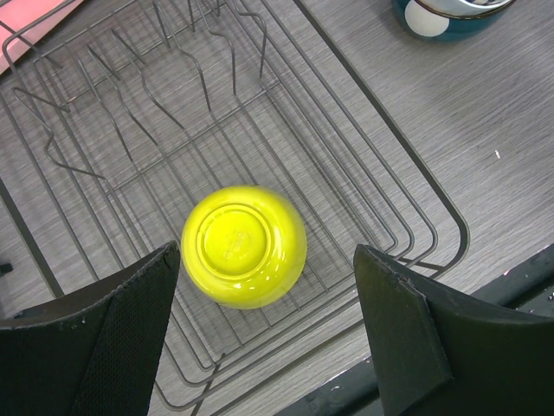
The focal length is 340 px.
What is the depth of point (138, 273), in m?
0.11
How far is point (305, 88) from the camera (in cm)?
34.8
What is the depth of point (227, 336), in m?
0.32
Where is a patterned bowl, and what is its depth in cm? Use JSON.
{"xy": [424, 22], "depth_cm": 29.9}
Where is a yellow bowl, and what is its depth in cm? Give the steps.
Pixel: (243, 242)
Edges: (244, 185), (244, 308)
Apparent span = 308 - 185 = 123 px
Actual span ≈ 9.8 cm
Distance from the camera = focal length · actual span / apparent span = 340 · 9.8 / 123 = 27.1 cm
